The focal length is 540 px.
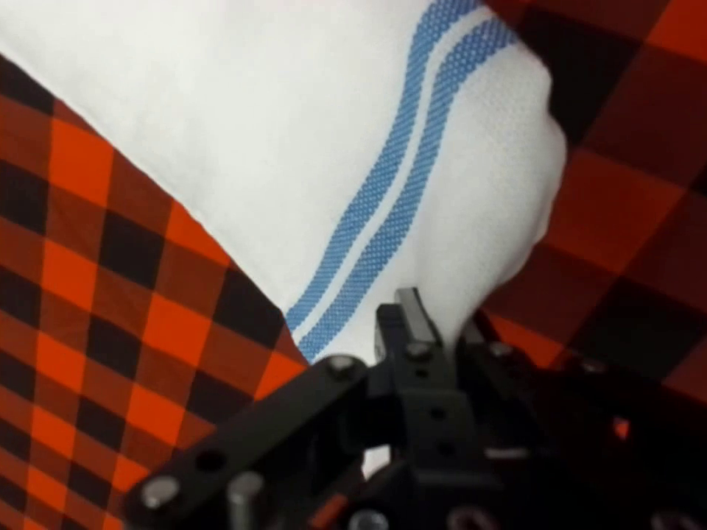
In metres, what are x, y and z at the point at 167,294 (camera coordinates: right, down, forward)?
(-0.110, 0.017, 0.314)

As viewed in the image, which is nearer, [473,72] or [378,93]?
[473,72]

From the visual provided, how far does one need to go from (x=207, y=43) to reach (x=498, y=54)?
4.29 inches

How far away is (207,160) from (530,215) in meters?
0.131

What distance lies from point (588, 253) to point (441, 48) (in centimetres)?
11.6

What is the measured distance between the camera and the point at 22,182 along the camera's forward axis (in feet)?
1.034

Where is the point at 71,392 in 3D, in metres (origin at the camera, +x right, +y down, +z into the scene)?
(-0.208, 0.094, 0.388)

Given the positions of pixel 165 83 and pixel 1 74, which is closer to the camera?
pixel 165 83

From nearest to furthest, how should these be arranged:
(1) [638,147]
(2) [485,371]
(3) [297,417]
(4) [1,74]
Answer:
(3) [297,417] < (2) [485,371] < (1) [638,147] < (4) [1,74]

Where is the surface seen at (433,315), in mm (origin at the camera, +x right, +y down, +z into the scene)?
(23, 14, 156)

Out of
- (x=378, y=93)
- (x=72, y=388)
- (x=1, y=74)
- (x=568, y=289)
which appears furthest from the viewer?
(x=72, y=388)

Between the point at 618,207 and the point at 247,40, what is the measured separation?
0.507 feet

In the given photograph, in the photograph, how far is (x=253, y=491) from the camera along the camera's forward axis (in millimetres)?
86

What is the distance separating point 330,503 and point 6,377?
0.399m

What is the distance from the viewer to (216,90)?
0.205m

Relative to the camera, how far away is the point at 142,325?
333 mm

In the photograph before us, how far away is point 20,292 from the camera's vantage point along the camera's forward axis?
0.360m

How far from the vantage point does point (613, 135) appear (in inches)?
8.15

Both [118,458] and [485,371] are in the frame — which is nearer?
[485,371]

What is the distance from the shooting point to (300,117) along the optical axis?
0.192 m

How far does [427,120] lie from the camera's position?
16.4 cm

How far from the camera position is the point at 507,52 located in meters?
0.150

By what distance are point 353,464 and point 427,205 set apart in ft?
0.264
